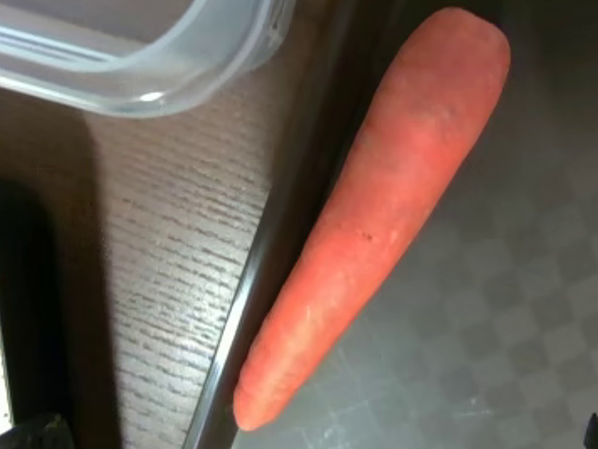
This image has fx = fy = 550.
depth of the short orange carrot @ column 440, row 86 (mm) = 135
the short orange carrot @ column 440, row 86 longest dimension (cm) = 14
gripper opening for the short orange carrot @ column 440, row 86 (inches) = 1
